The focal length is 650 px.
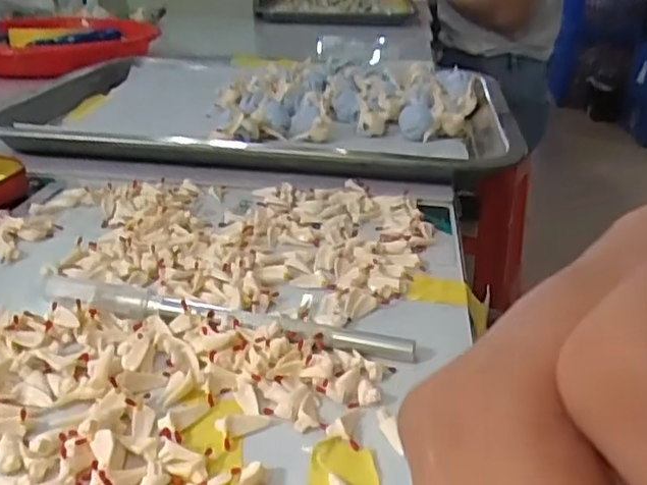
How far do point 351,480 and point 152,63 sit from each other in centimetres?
51.0

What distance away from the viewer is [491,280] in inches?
61.57

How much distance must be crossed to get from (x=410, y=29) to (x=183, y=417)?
0.875 metres

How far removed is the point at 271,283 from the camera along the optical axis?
278 mm

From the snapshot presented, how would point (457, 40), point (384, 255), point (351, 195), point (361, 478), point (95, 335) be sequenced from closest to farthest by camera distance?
1. point (361, 478)
2. point (95, 335)
3. point (384, 255)
4. point (351, 195)
5. point (457, 40)

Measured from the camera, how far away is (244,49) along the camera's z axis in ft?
3.494

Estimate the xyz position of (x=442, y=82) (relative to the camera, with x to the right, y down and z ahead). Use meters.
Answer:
(0.098, -0.131, 0.536)

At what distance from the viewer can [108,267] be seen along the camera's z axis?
0.279 meters

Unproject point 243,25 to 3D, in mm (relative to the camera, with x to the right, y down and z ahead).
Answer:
(-132, -354, 1061)

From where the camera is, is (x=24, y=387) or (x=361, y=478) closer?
(x=361, y=478)

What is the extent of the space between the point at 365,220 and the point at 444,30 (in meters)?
1.087

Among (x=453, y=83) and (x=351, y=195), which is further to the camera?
(x=453, y=83)

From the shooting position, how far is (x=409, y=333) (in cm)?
25.2

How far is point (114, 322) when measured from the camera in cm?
24.4

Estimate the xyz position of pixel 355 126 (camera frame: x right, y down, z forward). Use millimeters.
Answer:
(22, -82, 460)

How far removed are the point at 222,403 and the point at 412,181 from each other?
21.3 centimetres

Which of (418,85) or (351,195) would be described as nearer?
(351,195)

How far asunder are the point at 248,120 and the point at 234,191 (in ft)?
0.223

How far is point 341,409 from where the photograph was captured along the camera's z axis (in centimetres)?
21.0

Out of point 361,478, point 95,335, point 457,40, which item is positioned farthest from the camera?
point 457,40

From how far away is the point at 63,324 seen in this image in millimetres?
238

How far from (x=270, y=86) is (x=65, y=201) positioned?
0.204m

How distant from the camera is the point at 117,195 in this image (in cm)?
35.2
